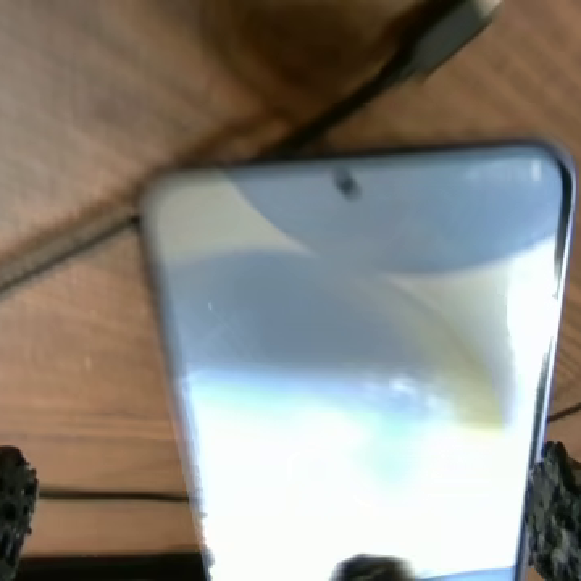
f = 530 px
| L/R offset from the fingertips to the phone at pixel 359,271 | 1.4 centimetres right |
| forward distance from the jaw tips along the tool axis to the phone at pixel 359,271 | 1.6 centimetres |
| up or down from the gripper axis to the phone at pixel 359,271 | up |
